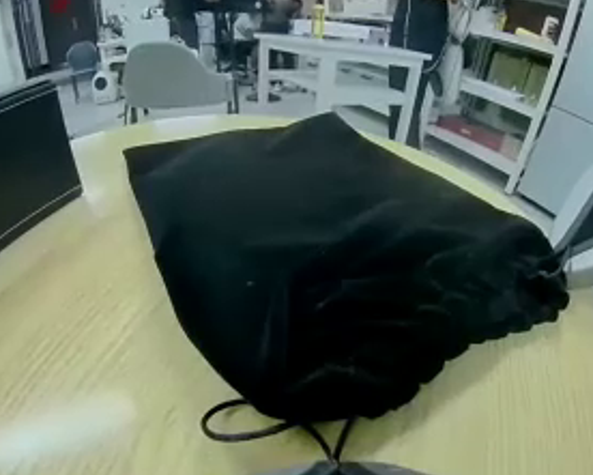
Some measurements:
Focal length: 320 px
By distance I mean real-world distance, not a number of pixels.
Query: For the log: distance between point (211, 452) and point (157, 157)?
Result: Approx. 10.2 inches
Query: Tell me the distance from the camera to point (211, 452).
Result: Approx. 3.9 inches
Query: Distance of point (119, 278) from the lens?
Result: Approx. 7.0 inches
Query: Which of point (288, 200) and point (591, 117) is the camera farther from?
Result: Point (591, 117)
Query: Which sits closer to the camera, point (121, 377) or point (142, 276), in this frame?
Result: Point (121, 377)
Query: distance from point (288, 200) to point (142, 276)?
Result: Approx. 4.3 inches
